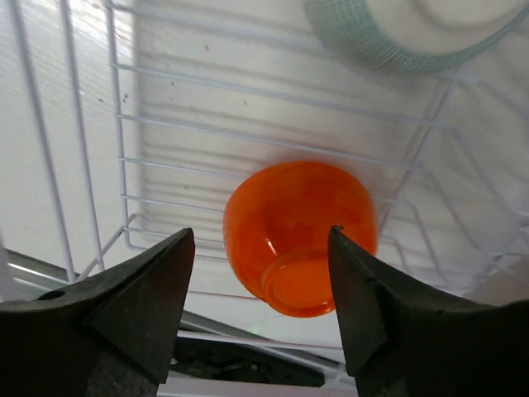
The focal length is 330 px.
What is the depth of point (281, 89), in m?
0.206
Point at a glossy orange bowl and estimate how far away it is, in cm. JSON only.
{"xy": [282, 214], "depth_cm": 18.3}
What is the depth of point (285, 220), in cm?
18.2
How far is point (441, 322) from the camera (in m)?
0.050
